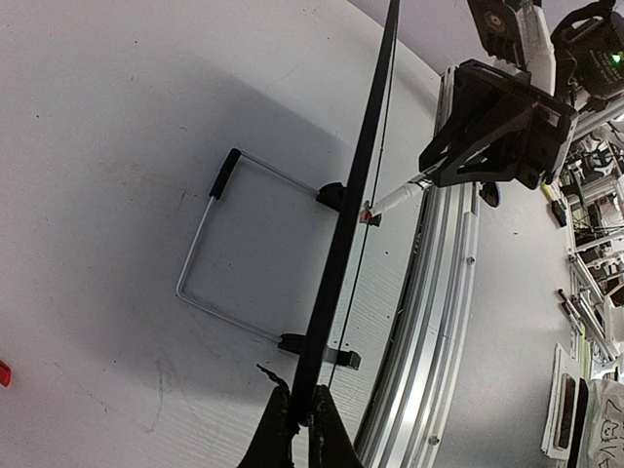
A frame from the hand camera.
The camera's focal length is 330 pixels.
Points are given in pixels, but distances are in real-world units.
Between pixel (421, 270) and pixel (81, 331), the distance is 36 cm.
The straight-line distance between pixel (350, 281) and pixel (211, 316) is 15 cm.
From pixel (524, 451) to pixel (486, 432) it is 14 cm.
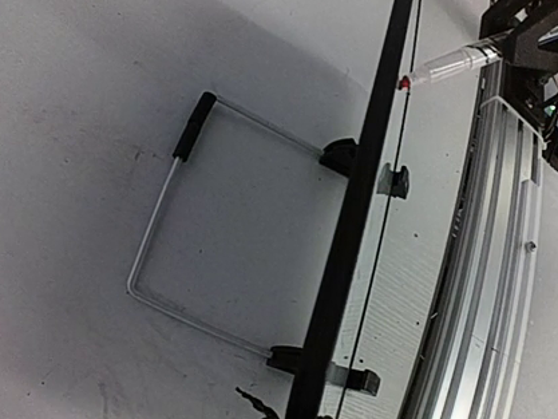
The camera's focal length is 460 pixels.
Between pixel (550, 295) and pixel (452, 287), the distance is 15 cm.
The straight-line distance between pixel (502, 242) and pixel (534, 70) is 27 cm.
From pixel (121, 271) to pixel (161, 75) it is 14 cm.
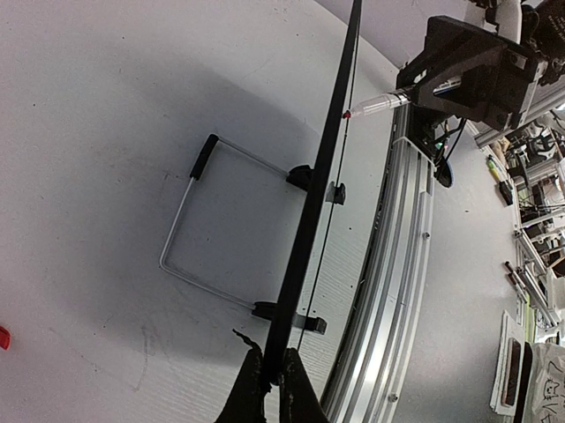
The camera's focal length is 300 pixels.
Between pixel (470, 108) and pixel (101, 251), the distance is 32 cm.
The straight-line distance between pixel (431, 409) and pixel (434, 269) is 22 cm.
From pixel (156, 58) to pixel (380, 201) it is 36 cm.
